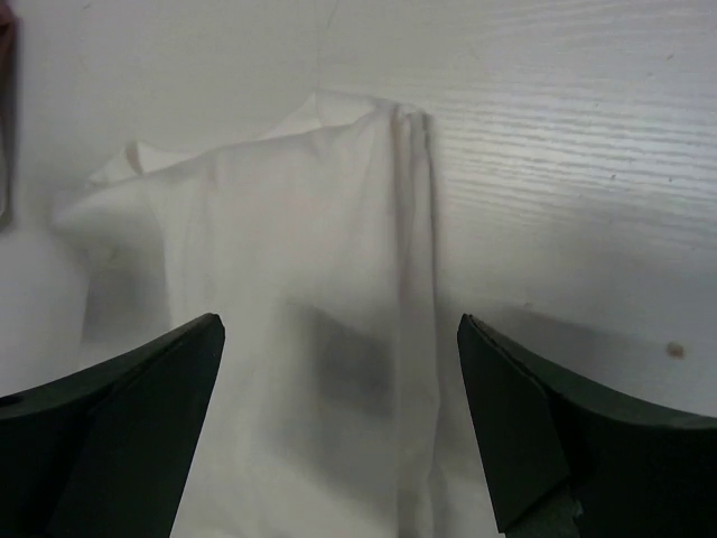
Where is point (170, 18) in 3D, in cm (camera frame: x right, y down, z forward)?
(-11.2, -15.3, 25.7)

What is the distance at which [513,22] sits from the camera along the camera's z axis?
17.3 cm

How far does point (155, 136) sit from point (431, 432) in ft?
0.792

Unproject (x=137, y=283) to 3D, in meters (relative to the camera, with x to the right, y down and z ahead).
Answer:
(-0.154, 0.005, 0.302)

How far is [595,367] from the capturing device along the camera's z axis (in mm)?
175

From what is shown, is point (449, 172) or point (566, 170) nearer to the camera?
point (566, 170)

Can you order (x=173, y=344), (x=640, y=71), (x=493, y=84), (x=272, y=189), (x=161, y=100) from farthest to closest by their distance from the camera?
(x=161, y=100)
(x=272, y=189)
(x=493, y=84)
(x=640, y=71)
(x=173, y=344)

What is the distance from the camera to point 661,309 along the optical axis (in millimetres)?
162

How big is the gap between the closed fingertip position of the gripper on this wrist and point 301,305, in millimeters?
68

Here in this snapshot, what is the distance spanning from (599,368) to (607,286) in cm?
3.3

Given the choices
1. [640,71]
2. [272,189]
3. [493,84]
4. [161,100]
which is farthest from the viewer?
[161,100]

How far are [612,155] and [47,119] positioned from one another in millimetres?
378

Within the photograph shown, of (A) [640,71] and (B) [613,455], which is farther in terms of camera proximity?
(A) [640,71]

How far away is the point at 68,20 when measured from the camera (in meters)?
0.302

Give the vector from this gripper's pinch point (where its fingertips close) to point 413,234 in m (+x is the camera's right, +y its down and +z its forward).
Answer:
(0.031, -0.035, 0.044)

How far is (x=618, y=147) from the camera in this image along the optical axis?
0.531 ft

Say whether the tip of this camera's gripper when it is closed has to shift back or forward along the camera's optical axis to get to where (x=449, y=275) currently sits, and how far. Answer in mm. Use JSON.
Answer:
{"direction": "forward", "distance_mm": 49}

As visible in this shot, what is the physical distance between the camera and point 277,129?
0.232 meters

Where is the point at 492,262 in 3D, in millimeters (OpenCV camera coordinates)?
(58, -6, 189)

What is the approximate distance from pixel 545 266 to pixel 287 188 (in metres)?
0.115

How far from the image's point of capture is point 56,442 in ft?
0.220

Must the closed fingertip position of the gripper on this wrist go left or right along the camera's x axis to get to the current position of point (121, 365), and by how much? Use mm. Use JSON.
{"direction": "left", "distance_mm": 45}

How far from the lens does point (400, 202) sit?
182 mm

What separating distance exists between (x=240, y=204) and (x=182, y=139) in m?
0.093

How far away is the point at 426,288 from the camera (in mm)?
197

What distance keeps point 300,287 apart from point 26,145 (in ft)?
0.971

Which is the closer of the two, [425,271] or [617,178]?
[617,178]
